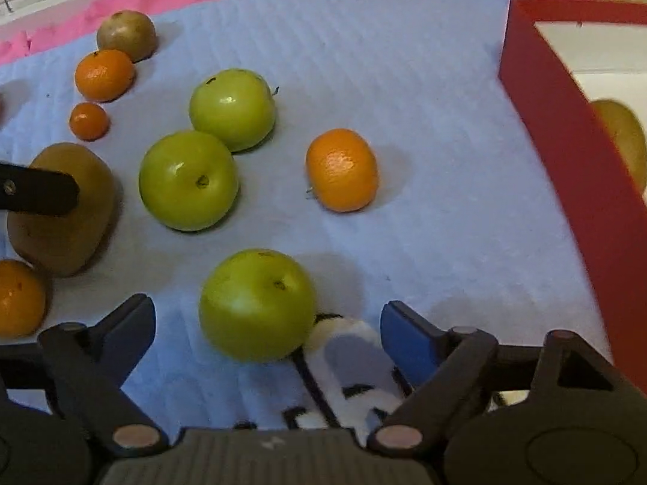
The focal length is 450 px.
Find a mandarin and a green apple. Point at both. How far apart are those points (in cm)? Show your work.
Mandarin: at (342, 169), depth ≈ 21.3 cm
Green apple: at (256, 304), depth ≈ 16.0 cm
Difference across the image ≈ 6.4 cm
Depth difference = 21.3 - 16.0 = 5.3 cm
Total distance = √(difference across the image² + depth difference²) = √(6.4² + 5.3²) = 8.3 cm
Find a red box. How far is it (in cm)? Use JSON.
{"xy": [593, 181], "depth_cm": 18.8}
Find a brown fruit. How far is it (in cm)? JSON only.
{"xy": [626, 139], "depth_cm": 18.7}
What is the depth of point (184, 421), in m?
0.169
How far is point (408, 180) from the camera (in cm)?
24.2
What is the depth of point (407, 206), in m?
0.232
